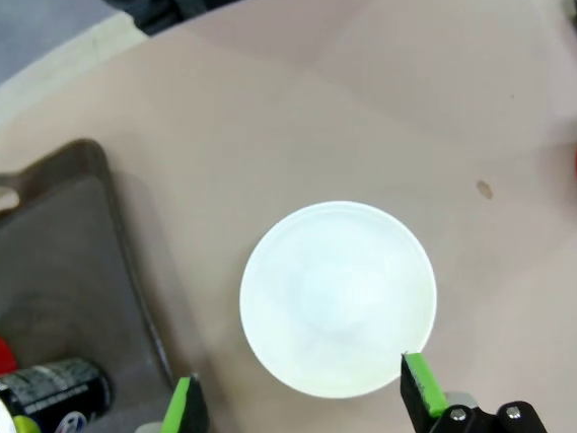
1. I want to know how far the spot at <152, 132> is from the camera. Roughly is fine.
27 cm
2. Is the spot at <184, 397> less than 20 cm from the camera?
yes
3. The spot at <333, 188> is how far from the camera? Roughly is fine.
27 cm
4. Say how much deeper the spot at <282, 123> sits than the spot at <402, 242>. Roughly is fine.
5 cm
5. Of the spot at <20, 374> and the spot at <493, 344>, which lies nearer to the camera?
the spot at <20, 374>
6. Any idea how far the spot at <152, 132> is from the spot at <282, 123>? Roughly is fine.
10 cm
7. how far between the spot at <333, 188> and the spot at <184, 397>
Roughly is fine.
19 cm
